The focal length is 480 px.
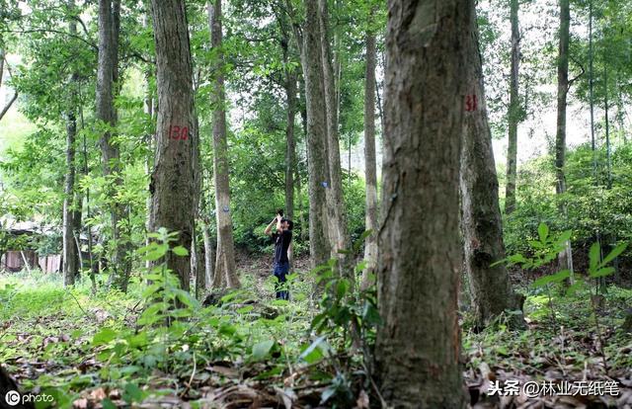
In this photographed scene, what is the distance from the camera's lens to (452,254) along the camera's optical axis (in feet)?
6.13

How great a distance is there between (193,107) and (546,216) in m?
13.7

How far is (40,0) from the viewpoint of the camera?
14.1 m

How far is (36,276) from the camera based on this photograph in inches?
843

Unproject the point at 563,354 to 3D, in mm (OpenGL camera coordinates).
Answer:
(1513, -915, -2930)

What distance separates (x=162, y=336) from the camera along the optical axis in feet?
8.41

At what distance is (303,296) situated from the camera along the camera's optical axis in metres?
3.04

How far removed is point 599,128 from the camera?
20.0m

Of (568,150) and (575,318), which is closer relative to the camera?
(575,318)

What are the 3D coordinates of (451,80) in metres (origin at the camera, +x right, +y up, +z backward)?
(0.53, 0.49, -1.88)

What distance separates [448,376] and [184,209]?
320 cm

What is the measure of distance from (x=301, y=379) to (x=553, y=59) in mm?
21753

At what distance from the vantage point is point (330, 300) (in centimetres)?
222

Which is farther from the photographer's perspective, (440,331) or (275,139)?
(275,139)

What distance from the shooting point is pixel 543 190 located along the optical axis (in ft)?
53.6

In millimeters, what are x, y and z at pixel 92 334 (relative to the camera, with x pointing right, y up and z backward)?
(-2492, -1447, -5336)

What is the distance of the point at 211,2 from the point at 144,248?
21.6ft

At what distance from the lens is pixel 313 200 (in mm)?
7848

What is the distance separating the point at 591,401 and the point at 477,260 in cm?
219

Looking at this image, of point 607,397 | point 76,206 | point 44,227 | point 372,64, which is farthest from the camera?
point 44,227

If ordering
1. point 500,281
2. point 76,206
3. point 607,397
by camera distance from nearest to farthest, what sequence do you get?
1. point 607,397
2. point 500,281
3. point 76,206

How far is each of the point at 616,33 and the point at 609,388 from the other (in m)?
16.5

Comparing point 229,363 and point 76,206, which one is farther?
point 76,206
